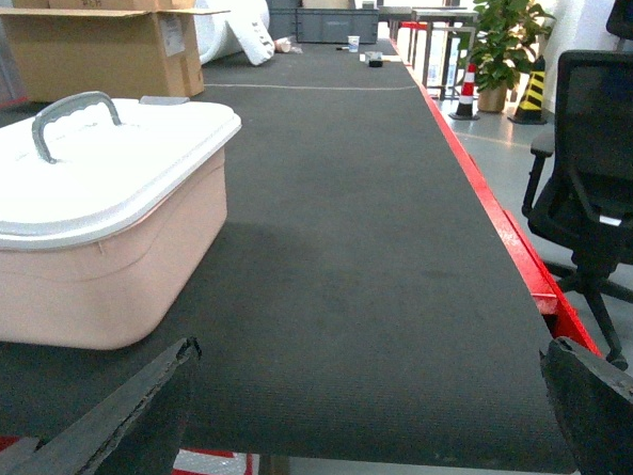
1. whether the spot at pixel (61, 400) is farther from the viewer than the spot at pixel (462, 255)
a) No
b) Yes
a
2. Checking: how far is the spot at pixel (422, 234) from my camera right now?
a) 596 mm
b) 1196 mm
a
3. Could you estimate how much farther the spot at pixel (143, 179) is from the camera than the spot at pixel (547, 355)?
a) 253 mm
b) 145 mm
a
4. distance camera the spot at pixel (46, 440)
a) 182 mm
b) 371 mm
b
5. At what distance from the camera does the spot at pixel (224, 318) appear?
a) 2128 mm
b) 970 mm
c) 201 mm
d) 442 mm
d
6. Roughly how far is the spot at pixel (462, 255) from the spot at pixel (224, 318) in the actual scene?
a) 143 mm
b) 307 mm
b
